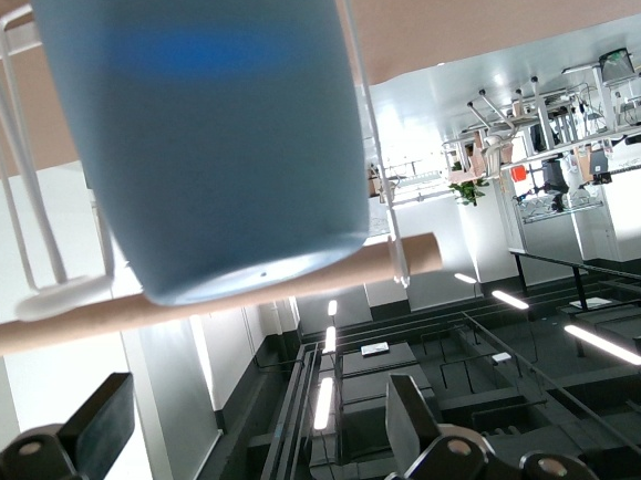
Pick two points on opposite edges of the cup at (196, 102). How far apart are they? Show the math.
Physical size: about 6.8 cm
Endpoints: (72, 135), (347, 64)
Apparent size = sqrt((347 - 72)^2 + (135 - 64)^2) = 284 px
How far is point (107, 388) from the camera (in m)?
0.136
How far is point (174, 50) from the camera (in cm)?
8.8
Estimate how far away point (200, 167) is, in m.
0.090
